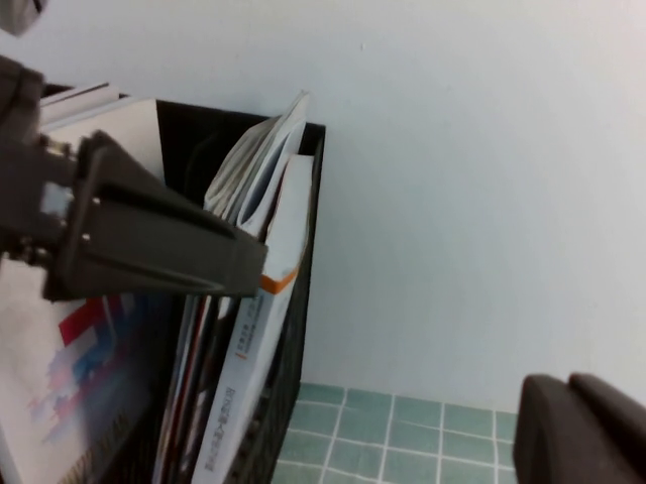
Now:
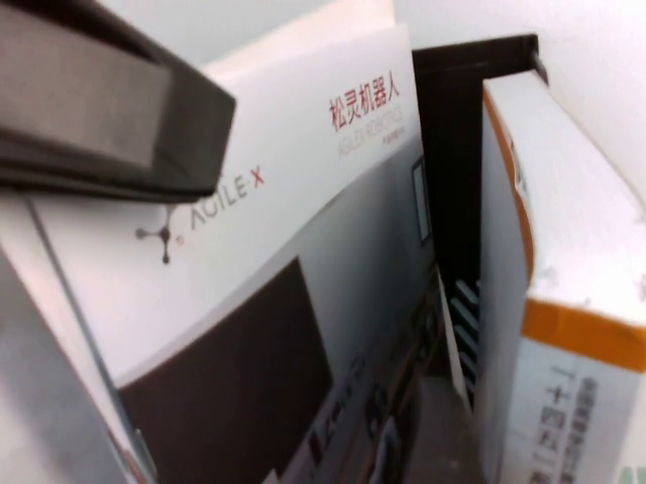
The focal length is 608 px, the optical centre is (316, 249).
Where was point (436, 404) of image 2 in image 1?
on the gripper
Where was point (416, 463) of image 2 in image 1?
on the gripper
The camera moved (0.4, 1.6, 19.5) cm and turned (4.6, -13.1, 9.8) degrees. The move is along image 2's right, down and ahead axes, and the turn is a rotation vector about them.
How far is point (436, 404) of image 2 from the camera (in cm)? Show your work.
Same point in image 1: it moves with the camera, so can't triangulate
Depth ≈ 9.9 cm
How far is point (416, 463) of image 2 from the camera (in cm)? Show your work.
Same point in image 1: it moves with the camera, so can't triangulate
Depth ≈ 8.3 cm
